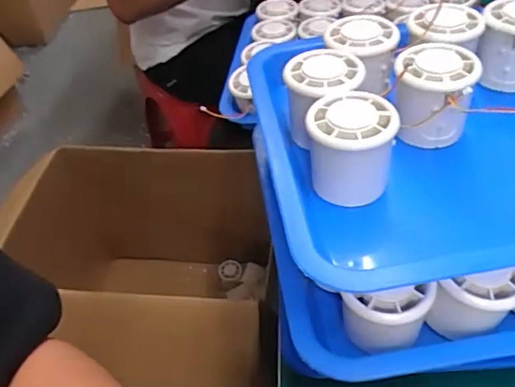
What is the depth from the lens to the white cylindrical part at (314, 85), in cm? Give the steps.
Edges: (359, 59), (293, 140)
True size across the line of sight ≈ 7.8 cm
Size in pixels = √((359 − 293)² + (140 − 59)²) = 104 px
Focal length ≈ 510 px
Distance = focal length × true size ÷ size in pixels = 510 × 7.8 ÷ 104 = 38.2 cm
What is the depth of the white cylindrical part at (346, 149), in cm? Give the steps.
Edges: (352, 90), (352, 207)
True size across the line of sight ≈ 7.8 cm
Size in pixels = 207 − 90 = 117 px
Distance = focal length × true size ÷ size in pixels = 510 × 7.8 ÷ 117 = 34.0 cm
